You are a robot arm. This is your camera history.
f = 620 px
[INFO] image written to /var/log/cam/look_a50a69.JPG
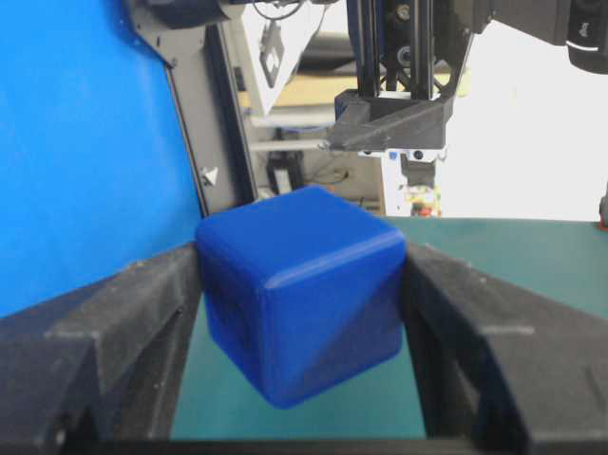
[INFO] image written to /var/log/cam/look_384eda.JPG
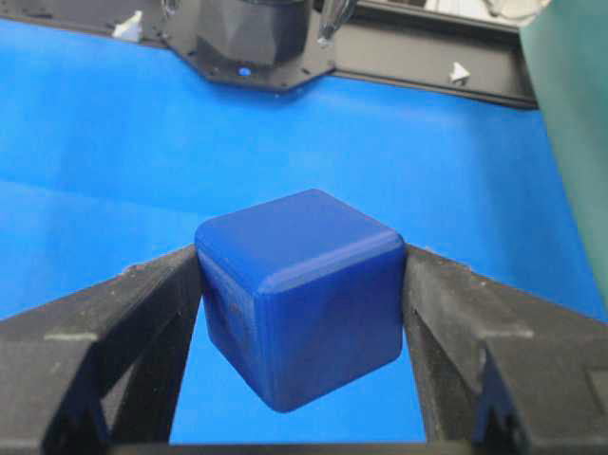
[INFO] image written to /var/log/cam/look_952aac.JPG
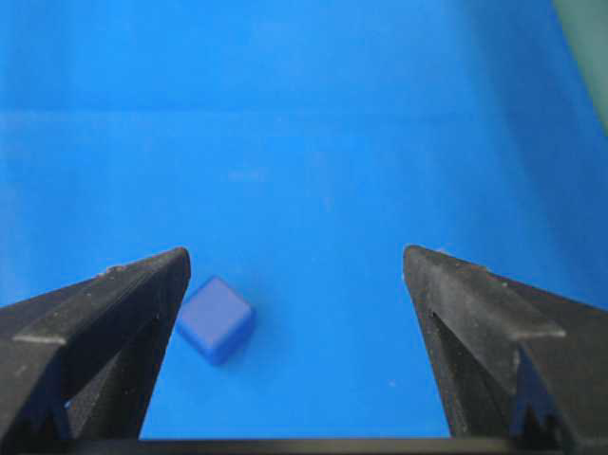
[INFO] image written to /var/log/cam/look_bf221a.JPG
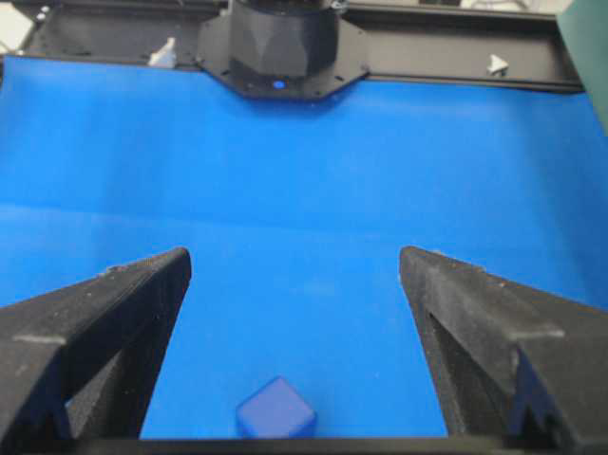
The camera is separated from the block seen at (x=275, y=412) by 15.4 inches.
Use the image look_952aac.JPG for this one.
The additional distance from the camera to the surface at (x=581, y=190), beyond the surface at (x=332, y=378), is 3.6 inches.
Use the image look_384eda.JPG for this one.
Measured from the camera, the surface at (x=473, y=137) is 27.2 inches away.
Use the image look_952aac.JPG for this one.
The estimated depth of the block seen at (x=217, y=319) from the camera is 15.5 inches.
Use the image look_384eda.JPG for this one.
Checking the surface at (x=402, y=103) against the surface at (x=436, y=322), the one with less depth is the surface at (x=436, y=322).
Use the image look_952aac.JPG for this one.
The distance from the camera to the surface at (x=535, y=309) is 3.9 inches.
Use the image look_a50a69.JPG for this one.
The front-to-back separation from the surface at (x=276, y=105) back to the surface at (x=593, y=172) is 17.0 inches.
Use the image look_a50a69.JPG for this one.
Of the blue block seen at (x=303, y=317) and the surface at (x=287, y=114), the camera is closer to the blue block seen at (x=303, y=317).
